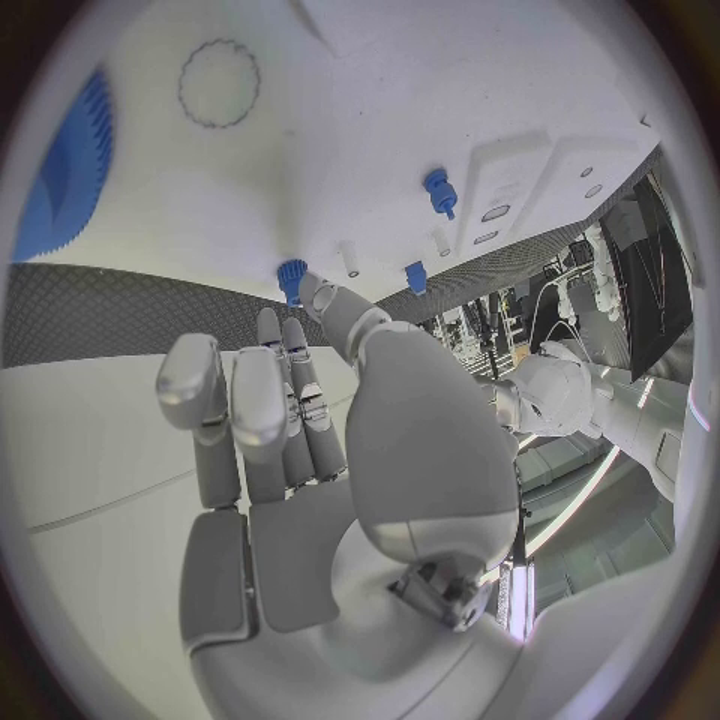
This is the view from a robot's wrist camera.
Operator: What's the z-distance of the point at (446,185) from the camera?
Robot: about 3.5 inches
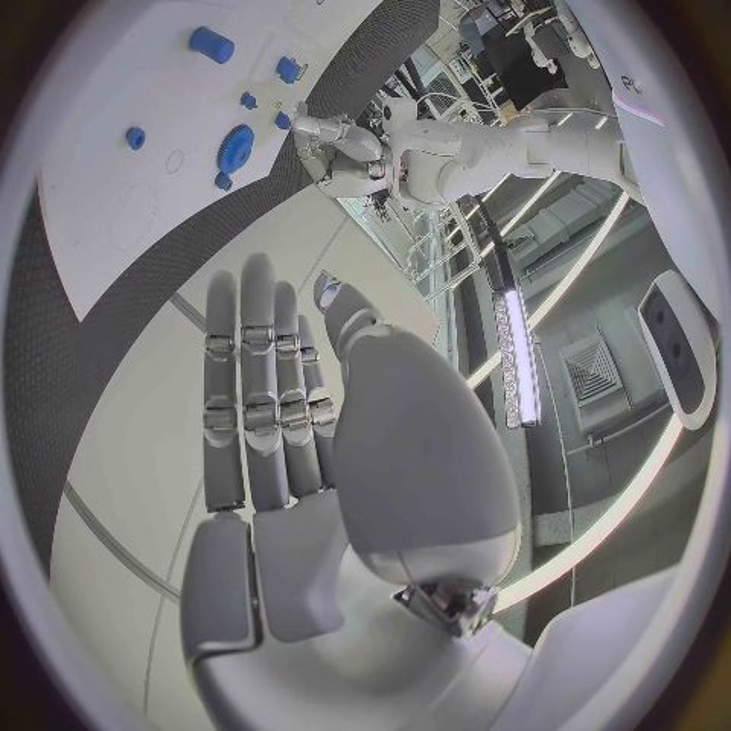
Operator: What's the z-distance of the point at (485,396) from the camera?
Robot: about 92.0 inches
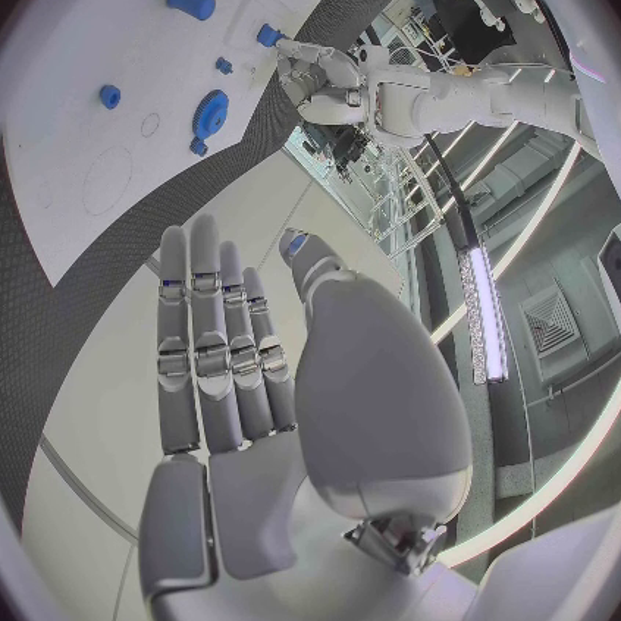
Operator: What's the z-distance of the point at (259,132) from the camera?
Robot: about 16.9 inches
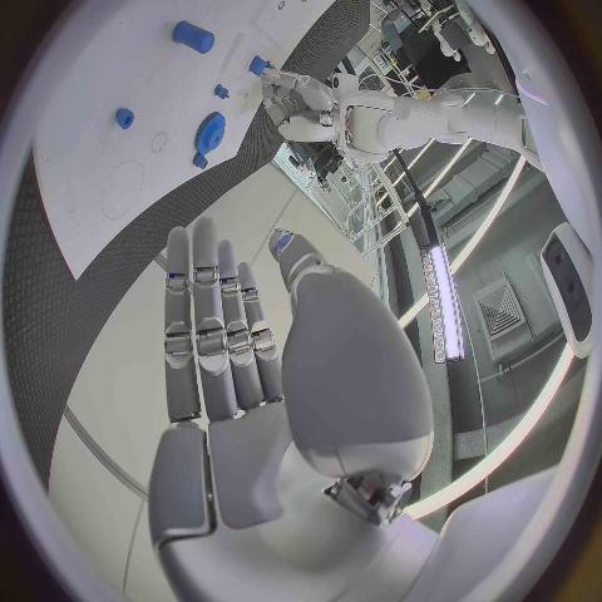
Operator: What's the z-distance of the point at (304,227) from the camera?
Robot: about 54.8 inches
